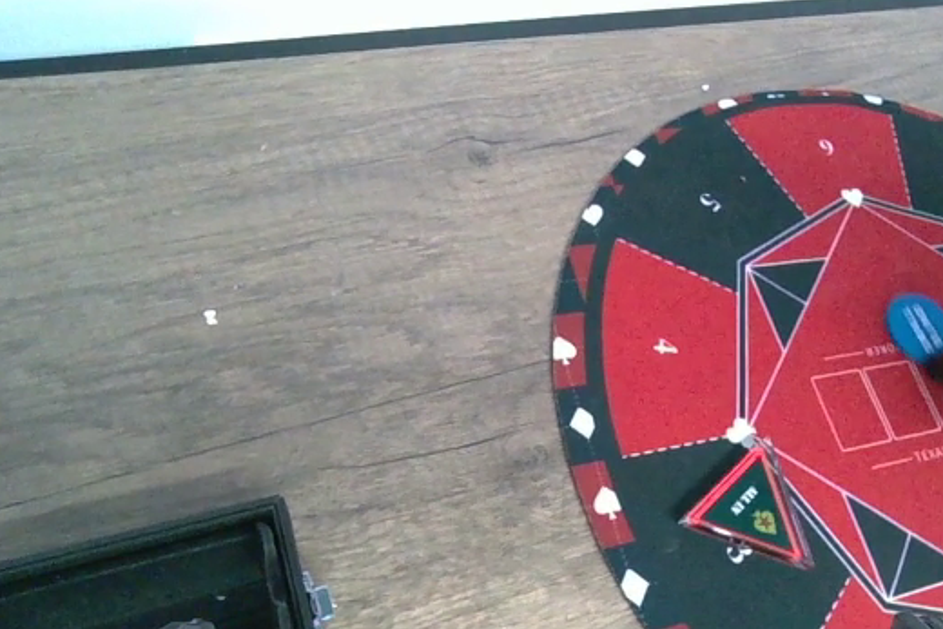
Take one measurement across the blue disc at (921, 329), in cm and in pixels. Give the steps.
True size ≈ 4.3 cm
Endpoints: (904, 294), (936, 357)
Size in the image = √((936 - 904)² + (357 - 294)²) = 71 px
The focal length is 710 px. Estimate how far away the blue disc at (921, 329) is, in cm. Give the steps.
Distance = focal length × true size / size in the image = 710 × 4.3 / 71 = 43.0 cm
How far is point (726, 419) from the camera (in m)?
0.381
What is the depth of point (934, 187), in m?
0.500
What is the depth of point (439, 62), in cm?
44.4
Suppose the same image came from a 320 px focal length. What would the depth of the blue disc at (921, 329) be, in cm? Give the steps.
Distance = focal length × true size / size in the image = 320 × 4.3 / 71 = 19.4 cm
